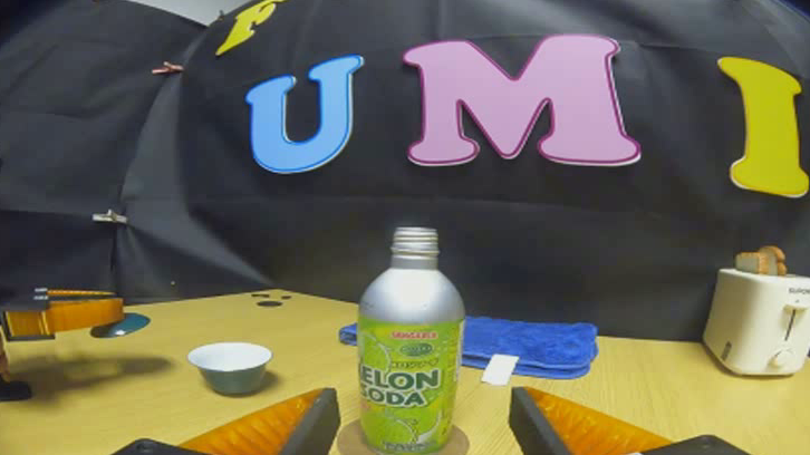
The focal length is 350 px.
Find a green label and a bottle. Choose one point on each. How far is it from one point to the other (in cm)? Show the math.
Green label: at (407, 352), depth ≈ 20.1 cm
Bottle: at (413, 308), depth ≈ 19.9 cm
Offset in the image plane ≈ 3.1 cm
Depth offset = 20.1 - 19.9 = 0.2 cm
Total distance = √(offset in the image plane² + depth offset²) = √(3.1² + 0.2²) = 3.1 cm
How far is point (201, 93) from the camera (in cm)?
68.3
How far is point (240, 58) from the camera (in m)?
0.62
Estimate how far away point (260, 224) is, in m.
0.70
